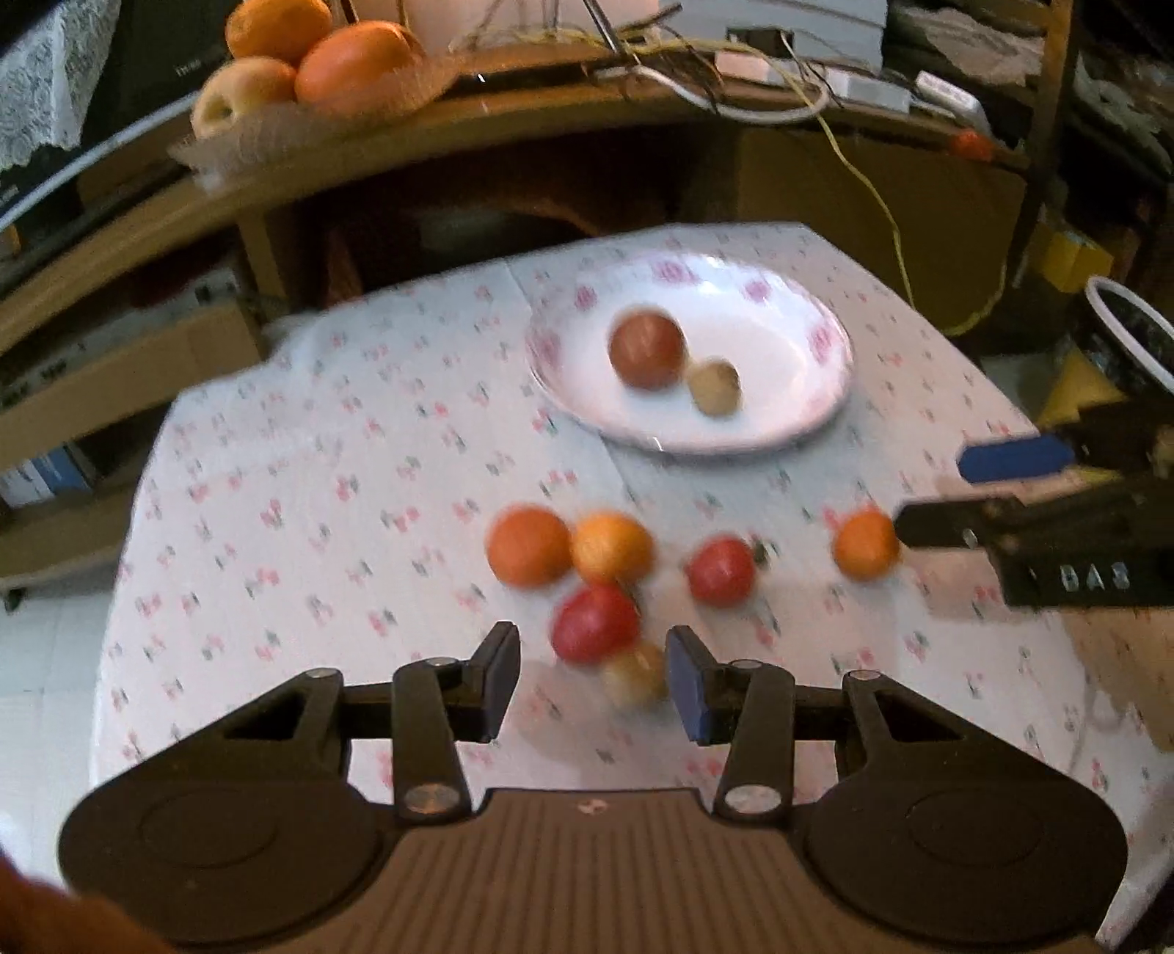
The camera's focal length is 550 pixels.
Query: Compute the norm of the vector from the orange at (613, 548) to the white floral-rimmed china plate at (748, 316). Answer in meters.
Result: They're about 0.202 meters apart.
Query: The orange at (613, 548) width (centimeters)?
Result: Roughly 3.4 centimeters.
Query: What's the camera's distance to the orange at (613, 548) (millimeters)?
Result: The depth is 213 millimeters.
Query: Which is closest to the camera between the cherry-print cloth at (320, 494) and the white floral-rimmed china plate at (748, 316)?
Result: The cherry-print cloth is the nearer one.
